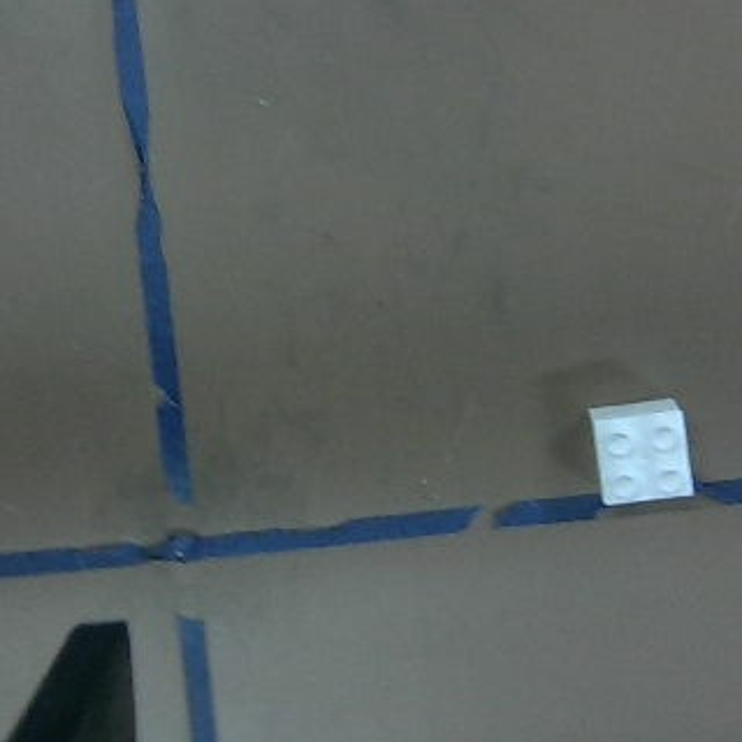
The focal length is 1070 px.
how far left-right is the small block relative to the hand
85 mm to the right.

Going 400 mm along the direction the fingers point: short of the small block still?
Nope.

